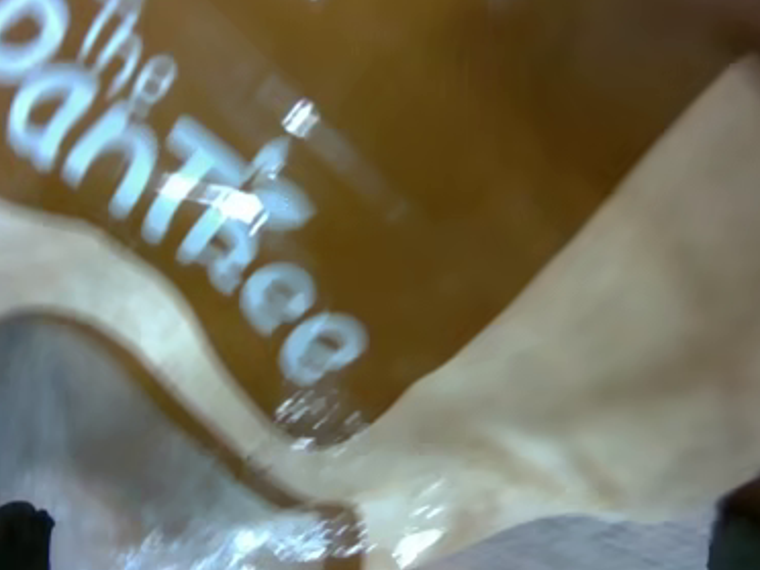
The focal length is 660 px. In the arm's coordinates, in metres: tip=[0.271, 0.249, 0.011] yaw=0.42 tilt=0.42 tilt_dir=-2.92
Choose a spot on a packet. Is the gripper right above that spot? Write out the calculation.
Packet: pixel (387, 258)
Where the gripper would land: (437, 475)
Gap right in the picture ≈ -0.008 m
Gap up in the picture ≈ 0.038 m
Picture right, in the arm's axes = (cos(yaw), sin(yaw)) = (cos(0.42), sin(0.42)) = (0.913, 0.408)
Picture up, in the arm's axes = (-sin(yaw), cos(yaw)) = (-0.408, 0.913)
Move = gap right * picture right + gap up * picture up = -0.008 * (0.913, 0.408) + 0.038 * (-0.408, 0.913) = (-0.023, 0.031) m
Target = tip + move = (0.271, 0.249) + (-0.023, 0.031) = (0.248, 0.280) m
Distance to move = sqrt((-0.023)^2 + 0.031^2) = 0.039 m
Lined up (within 0.02 m)? 0.039 >= 0.02, so no
